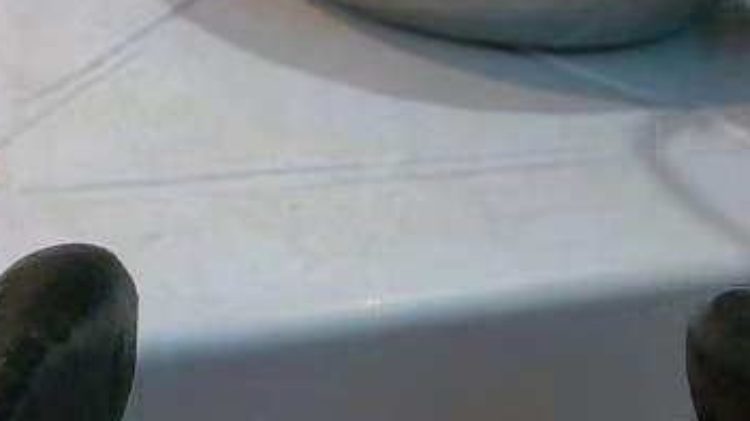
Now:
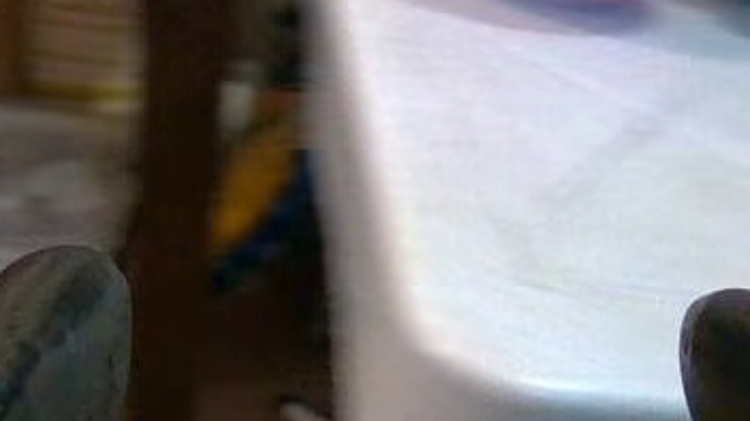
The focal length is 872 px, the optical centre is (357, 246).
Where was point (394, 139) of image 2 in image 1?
out of view
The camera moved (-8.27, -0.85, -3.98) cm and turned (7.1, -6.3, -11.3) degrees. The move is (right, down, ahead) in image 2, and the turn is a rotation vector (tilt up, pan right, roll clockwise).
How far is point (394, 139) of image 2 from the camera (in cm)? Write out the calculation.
In image 1: out of view, so can't triangulate
Estimated depth ≈ 23.2 cm
